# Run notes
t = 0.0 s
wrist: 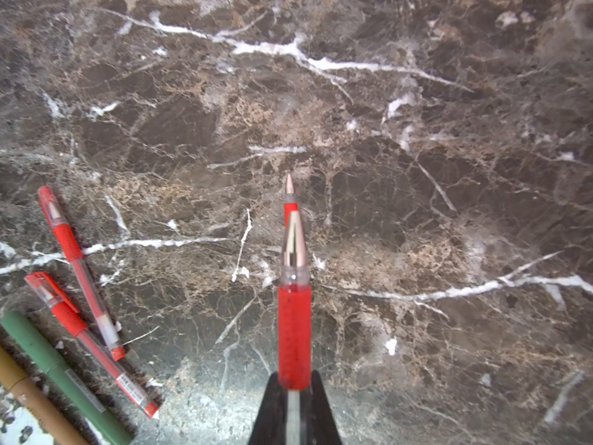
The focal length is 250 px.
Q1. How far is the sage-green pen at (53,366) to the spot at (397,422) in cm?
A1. 26.7

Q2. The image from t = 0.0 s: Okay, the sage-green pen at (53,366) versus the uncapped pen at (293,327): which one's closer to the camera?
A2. uncapped pen

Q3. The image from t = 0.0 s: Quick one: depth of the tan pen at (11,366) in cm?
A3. 19.5

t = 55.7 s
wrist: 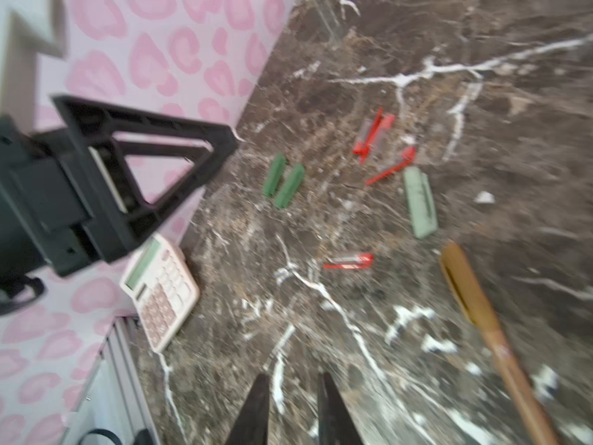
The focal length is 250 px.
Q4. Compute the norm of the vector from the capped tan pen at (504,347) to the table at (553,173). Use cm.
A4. 11.7

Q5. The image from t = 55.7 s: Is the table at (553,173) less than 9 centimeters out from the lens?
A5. no

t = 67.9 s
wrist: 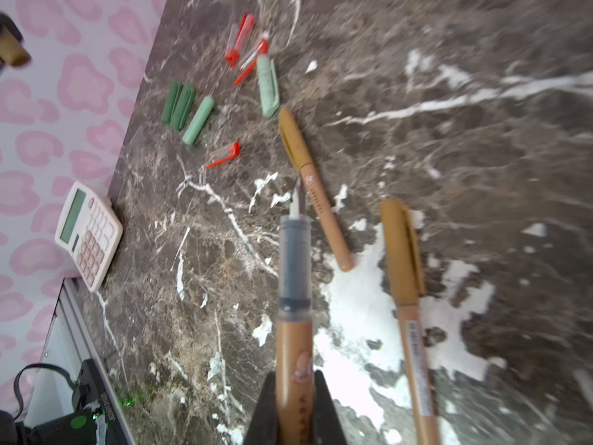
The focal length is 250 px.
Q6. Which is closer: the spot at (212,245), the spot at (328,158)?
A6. spot at (328,158)

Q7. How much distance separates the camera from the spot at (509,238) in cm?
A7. 12.9

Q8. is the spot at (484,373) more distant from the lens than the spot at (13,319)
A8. no

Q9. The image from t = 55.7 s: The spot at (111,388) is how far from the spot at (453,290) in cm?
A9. 55.3

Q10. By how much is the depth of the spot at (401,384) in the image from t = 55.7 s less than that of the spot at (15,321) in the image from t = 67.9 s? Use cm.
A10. 27.1

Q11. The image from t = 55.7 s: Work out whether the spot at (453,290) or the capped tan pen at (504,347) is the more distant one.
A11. spot at (453,290)

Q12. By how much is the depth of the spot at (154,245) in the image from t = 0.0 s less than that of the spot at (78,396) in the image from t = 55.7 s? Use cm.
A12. 28.4

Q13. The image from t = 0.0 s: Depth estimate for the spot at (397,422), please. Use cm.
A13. 18.3

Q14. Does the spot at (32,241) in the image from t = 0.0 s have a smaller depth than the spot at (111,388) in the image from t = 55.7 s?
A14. yes

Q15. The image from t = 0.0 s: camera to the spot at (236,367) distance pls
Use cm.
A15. 19.2

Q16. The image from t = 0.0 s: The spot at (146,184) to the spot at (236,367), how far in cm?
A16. 15.9

